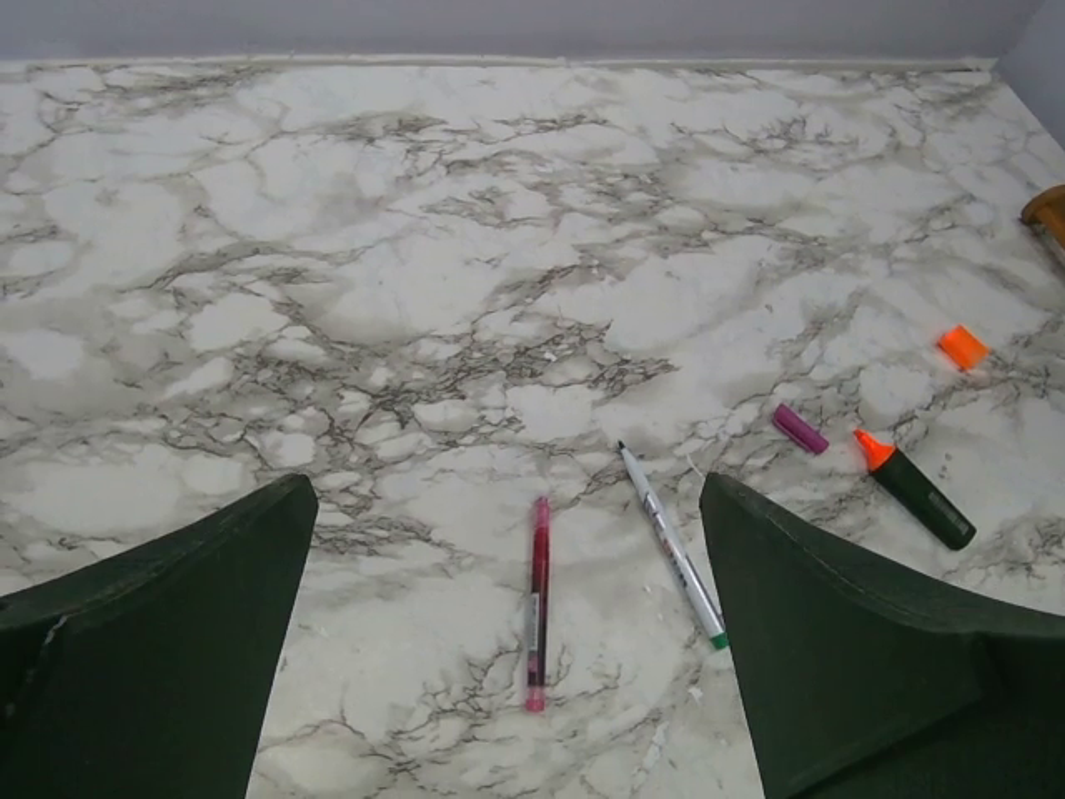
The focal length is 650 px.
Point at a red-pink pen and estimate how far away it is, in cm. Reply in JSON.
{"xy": [538, 600], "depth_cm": 35.5}
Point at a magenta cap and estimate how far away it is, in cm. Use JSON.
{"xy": [799, 428], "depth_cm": 44.2}
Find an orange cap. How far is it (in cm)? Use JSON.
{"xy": [960, 347], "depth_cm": 50.8}
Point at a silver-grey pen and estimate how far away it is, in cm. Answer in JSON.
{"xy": [671, 543], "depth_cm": 38.4}
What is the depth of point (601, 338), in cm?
45.7
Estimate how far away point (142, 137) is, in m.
0.465
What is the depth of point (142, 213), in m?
0.433
